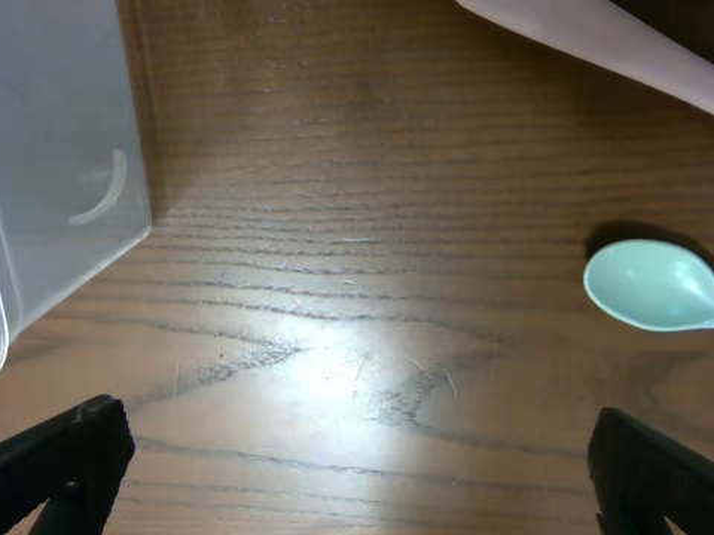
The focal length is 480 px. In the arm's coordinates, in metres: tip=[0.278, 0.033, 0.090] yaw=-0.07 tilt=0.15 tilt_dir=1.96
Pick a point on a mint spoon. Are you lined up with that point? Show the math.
Mint spoon: pixel (668, 290)
Going straight down, the gripper lands at: (370, 276)
Offset right in the image: about 0.111 m
Offset up in the image: about 0.002 m
Image right, in the arm's axes = (cos(yaw), sin(yaw)) = (cos(-0.07), sin(-0.07)) = (0.998, -0.070)
Image up, in the arm's axes = (-sin(yaw), cos(yaw)) = (0.070, 0.998)
Move = offset right * image right + offset up * image up = 0.111 * (0.998, -0.070) + 0.002 * (0.070, 0.998) = (0.111, -0.006) m
New position = tip + move = (0.278, 0.033) + (0.111, -0.006) = (0.389, 0.027) m
Distance to move = sqrt(0.111^2 + (-0.006)^2) = 0.111 m
Lined up (within 0.02 m)? 0.111 >= 0.02, so no
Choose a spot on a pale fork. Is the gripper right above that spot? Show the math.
Pale fork: pixel (686, 75)
Going straight down, the gripper lands at: (370, 276)
Offset right in the image: about 0.101 m
Offset up in the image: about 0.076 m
Image right, in the arm's axes = (cos(yaw), sin(yaw)) = (cos(-0.07), sin(-0.07)) = (0.998, -0.070)
Image up, in the arm's axes = (-sin(yaw), cos(yaw)) = (0.070, 0.998)
Move = offset right * image right + offset up * image up = 0.101 * (0.998, -0.070) + 0.076 * (0.070, 0.998) = (0.106, 0.069) m
New position = tip + move = (0.278, 0.033) + (0.106, 0.069) = (0.384, 0.102) m
Distance to move = sqrt(0.106^2 + 0.069^2) = 0.126 m
Lined up (within 0.02 m)? 0.126 >= 0.02, so no
